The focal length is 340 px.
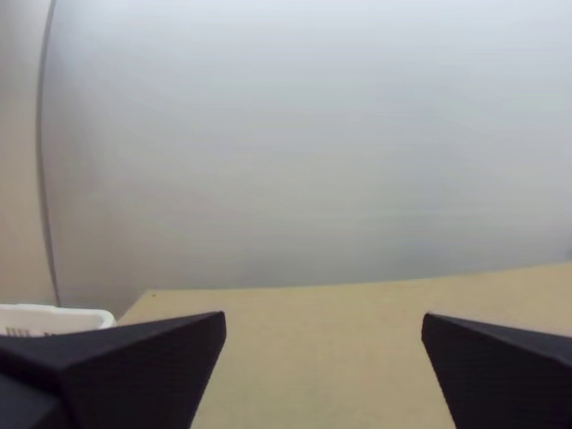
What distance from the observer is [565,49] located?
1.871 feet

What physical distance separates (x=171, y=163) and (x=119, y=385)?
0.66 metres

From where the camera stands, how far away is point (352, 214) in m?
0.67

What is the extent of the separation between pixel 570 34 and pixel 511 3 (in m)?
0.21

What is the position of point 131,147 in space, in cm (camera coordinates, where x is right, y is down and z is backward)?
(-33.6, -14.6, -66.4)

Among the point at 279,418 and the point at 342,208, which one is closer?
the point at 279,418

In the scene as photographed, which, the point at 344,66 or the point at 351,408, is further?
the point at 344,66

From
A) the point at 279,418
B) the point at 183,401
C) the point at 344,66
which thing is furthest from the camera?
the point at 344,66

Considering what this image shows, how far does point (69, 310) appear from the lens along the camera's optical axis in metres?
0.44

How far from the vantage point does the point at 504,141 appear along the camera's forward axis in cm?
63.0

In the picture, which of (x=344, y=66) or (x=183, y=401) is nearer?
(x=183, y=401)

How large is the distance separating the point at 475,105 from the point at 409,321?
52.5 centimetres

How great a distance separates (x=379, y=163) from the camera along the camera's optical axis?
0.65 m

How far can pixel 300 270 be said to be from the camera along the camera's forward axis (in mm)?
695

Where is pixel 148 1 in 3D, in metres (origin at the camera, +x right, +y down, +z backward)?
(-0.323, -0.482, -0.605)

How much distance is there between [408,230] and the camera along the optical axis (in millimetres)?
674

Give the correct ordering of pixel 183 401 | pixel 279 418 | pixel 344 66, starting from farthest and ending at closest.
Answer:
pixel 344 66
pixel 279 418
pixel 183 401

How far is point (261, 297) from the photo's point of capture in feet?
1.44

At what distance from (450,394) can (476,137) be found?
701mm

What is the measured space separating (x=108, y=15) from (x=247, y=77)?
40.1 centimetres

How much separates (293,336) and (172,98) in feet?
1.76

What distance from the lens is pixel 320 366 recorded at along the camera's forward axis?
0.28m

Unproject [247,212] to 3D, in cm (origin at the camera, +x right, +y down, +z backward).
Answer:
(-7.9, -0.5, -67.9)
